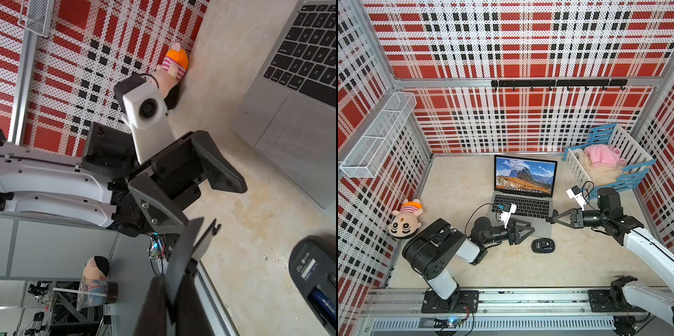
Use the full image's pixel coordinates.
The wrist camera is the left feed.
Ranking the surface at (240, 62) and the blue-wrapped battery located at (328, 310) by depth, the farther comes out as the surface at (240, 62).
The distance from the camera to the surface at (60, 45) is 605 millimetres.
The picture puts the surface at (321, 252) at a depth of 206 millimetres.
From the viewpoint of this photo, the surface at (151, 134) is 229 millimetres away.
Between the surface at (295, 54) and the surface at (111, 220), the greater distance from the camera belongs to the surface at (111, 220).
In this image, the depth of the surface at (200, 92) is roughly 550 millimetres.
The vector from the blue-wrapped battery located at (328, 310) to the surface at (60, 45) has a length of 749 millimetres.
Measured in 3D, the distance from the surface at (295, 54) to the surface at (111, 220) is 414 millimetres.
